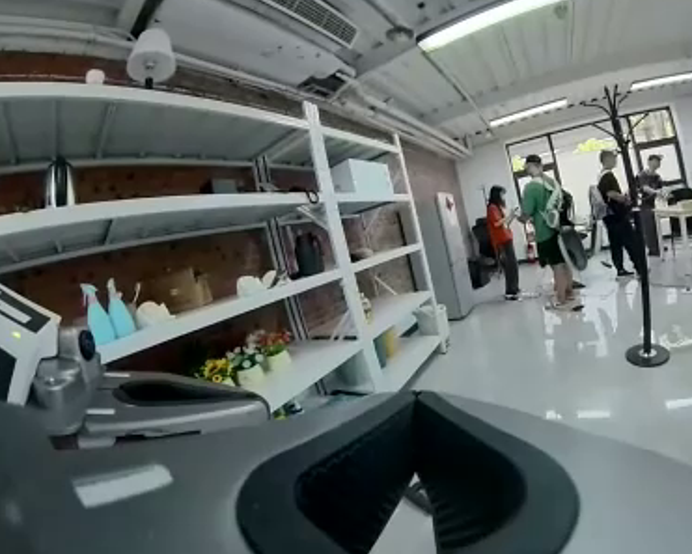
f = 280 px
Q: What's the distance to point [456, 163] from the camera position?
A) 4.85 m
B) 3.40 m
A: A) 4.85 m
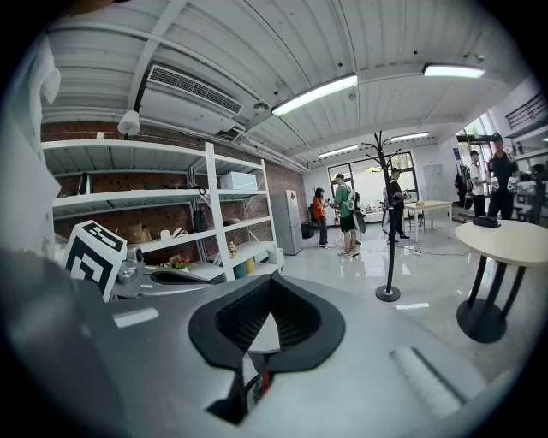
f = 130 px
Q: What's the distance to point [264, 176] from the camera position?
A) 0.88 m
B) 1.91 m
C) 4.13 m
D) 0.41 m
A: B) 1.91 m
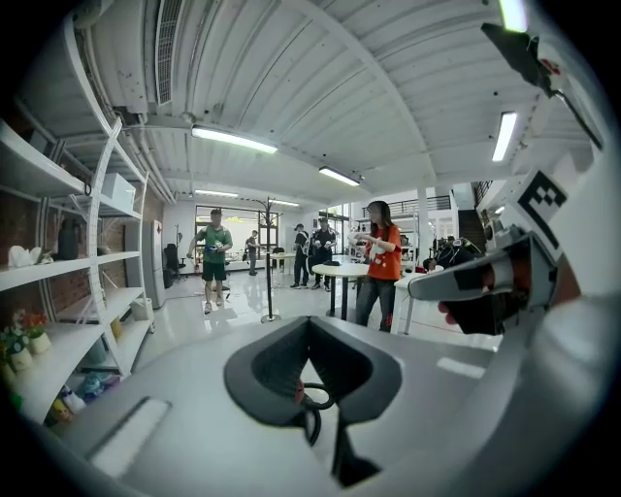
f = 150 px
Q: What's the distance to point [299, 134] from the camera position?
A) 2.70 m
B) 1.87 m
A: B) 1.87 m
